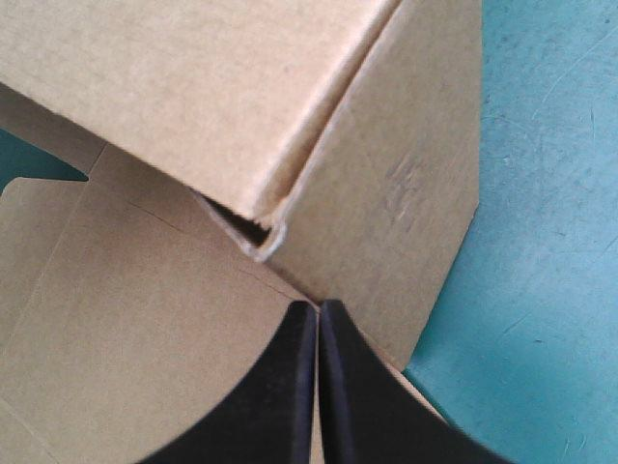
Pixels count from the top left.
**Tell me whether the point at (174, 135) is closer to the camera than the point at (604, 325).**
Yes

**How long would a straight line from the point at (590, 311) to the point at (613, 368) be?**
1.1 inches

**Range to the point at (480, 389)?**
9.6 inches

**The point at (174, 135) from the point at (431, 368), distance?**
8.4 inches

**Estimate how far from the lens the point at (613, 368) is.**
8.8 inches

